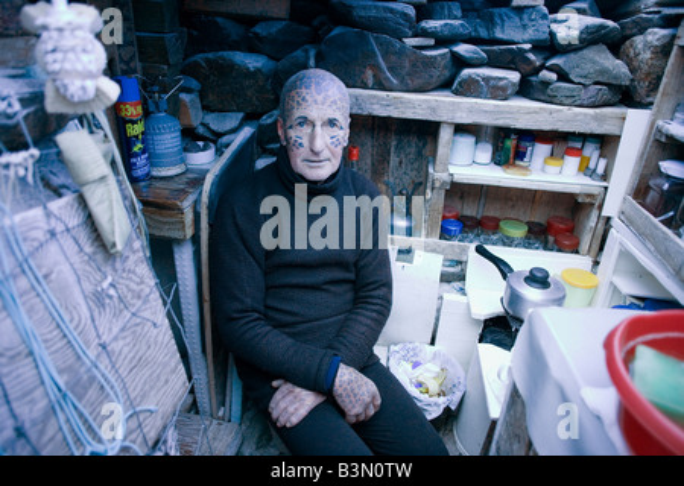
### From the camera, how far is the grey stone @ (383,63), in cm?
169.5 cm

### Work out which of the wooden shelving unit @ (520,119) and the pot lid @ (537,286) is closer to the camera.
the pot lid

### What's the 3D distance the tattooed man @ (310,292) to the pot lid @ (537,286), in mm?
573 mm

